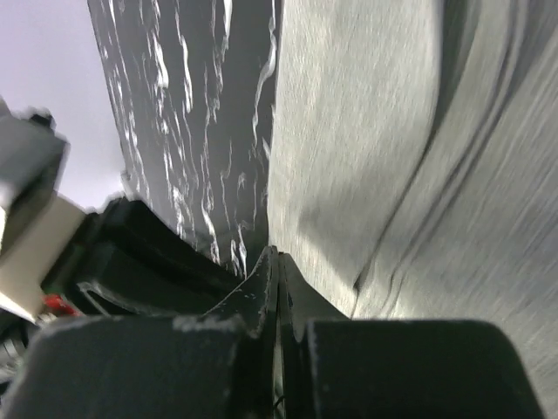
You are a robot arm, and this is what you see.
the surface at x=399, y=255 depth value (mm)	132
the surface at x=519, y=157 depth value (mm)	88
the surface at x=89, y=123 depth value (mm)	571
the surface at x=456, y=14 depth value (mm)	88
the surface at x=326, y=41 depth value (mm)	127
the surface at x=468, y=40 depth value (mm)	88
